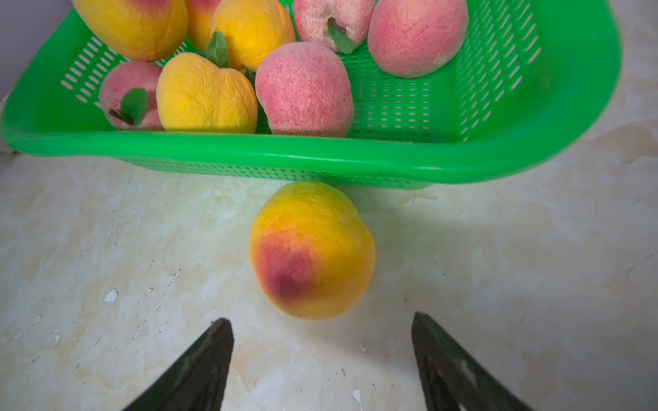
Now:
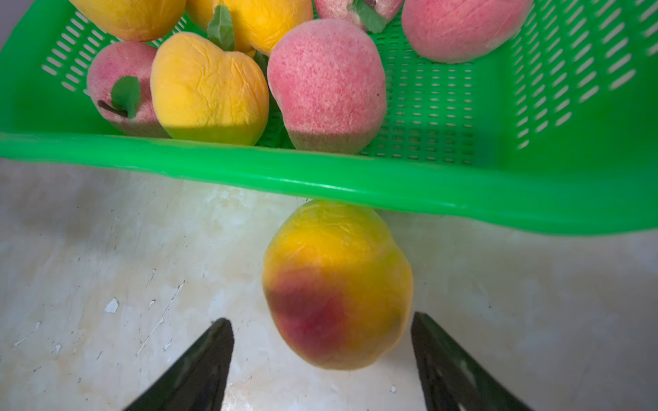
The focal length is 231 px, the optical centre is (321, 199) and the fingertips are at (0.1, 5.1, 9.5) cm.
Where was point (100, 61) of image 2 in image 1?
[112, 76]
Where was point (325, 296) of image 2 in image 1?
[298, 250]
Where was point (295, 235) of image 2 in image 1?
[274, 206]
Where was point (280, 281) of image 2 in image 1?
[262, 243]
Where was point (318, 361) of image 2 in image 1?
[293, 306]
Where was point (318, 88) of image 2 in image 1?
[295, 94]
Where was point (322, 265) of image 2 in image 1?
[295, 227]
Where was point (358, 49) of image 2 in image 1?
[327, 65]
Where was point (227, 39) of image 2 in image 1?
[221, 58]
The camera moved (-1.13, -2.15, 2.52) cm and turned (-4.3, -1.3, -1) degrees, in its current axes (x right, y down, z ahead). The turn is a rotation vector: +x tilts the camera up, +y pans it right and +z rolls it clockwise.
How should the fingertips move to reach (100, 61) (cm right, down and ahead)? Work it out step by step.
Match in image 1: (112, 76)
Lens distortion: small
Corrected for the turn = (112, 76) rotated by (4.3, 1.3, 1) degrees = (115, 52)
Parallax in x = 115 - 100 = 15 px
Pixels from centre = 115 - 321 = -206 px
Depth = (focal length * move right - pixels from centre * move ahead) / parallax = (231 * (-1.13) - (-206) * 2.52) / 15 = (-261.03 - (-519.12)) / 15 = 258.09 / 15 = 17.2 cm
Right of the camera ~ -16.5 cm
Down from the camera ~ -9.6 cm
Offset = (right, down, depth) - fingertips = (-16.5, -9.6, 17.2) - (0.1, 5.1, 9.5) = (-16.6, -14.7, 7.7) cm
Is that point where the fingertips would close? no
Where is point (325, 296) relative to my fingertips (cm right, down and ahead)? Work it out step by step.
Match in image 1: (298, 250)
Lens distortion: small
Corrected for the turn = (298, 250) rotated by (4.3, 1.3, 1) degrees = (303, 232)
Parallax in y = 232 - 296 = -64 px
Pixels from centre = 232 - 199 = 33 px
Depth = (focal length * move down - pixels from centre * move ahead) / parallax = (231 * (-2.15) - 33 * 2.52) / (-64) = (-496.65 - 83.16) / (-64) = -579.81 / (-64) = 9.1 cm
Right of the camera ~ 0.1 cm
Down from the camera ~ 3.6 cm
Offset = (right, down, depth) - fingertips = (0.1, 3.6, 9.1) - (0.1, 5.1, 9.5) = (0.0, -1.5, -0.4) cm
Is that point where the fingertips would close? maybe
